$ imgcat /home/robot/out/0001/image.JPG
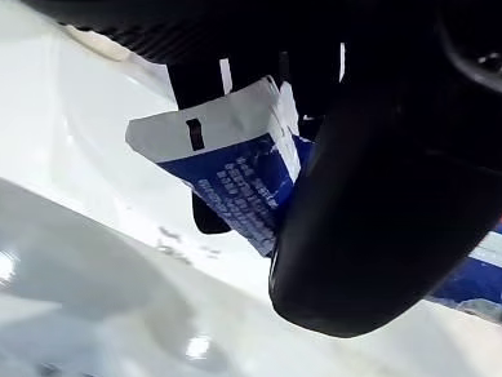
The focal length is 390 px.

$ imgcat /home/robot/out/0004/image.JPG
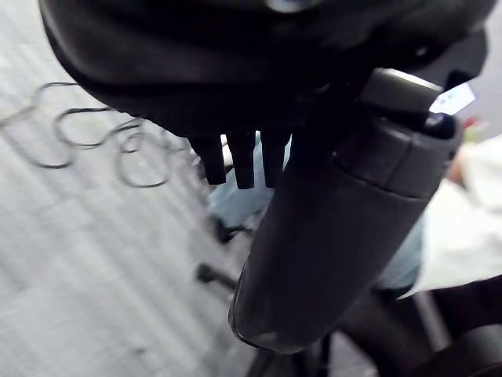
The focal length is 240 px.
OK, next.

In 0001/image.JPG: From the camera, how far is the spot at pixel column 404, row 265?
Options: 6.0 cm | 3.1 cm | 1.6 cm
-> 6.0 cm
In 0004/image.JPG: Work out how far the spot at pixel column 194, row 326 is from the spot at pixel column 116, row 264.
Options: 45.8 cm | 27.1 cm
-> 27.1 cm
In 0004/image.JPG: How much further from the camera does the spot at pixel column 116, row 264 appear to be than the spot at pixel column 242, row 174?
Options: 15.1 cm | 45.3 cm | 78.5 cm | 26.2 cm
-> 45.3 cm
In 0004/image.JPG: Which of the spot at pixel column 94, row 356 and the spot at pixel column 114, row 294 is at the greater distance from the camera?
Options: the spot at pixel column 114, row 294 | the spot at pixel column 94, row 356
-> the spot at pixel column 114, row 294
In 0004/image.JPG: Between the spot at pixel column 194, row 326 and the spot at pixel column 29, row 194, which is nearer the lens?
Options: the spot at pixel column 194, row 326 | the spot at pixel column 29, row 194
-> the spot at pixel column 29, row 194
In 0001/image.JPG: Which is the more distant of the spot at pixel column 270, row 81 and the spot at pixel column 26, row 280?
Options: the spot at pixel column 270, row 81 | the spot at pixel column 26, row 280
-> the spot at pixel column 26, row 280
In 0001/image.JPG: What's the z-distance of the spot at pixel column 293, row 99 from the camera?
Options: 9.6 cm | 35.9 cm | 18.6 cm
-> 9.6 cm
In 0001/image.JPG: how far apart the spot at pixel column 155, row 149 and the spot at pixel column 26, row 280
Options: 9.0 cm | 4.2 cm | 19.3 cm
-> 9.0 cm
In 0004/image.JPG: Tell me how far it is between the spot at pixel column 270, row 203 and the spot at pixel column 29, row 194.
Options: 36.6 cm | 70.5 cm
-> 70.5 cm
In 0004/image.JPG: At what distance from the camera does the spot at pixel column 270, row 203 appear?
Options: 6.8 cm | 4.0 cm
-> 6.8 cm
